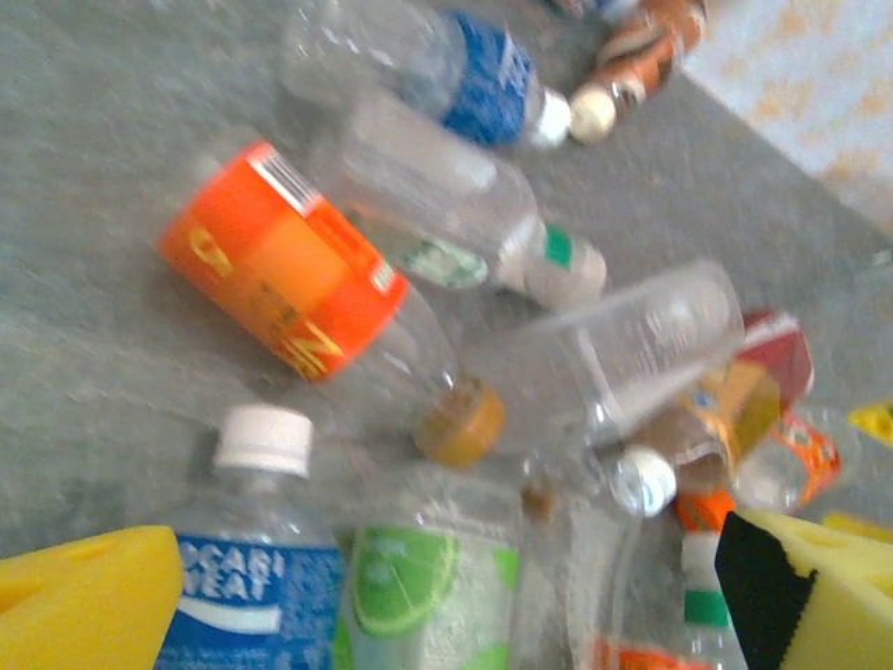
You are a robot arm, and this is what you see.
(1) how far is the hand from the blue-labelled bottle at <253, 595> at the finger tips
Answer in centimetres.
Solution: My estimate: 8.5 cm.
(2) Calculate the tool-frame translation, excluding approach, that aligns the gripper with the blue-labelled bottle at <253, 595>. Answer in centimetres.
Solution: Go 5.3 cm left and 5.7 cm down.
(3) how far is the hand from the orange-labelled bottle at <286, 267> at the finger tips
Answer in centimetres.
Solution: My estimate: 12.4 cm.
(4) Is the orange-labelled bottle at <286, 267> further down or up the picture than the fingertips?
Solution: The orange-labelled bottle at <286, 267> is further up in the picture.
